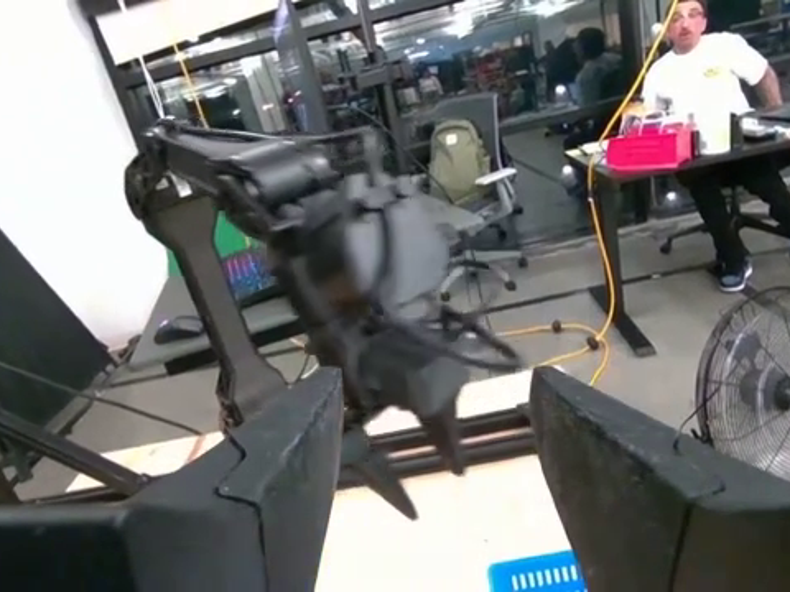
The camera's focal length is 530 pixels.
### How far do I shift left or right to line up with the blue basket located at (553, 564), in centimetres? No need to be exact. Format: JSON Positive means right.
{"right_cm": 12}

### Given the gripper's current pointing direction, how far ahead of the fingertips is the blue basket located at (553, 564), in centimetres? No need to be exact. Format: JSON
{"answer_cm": 24}

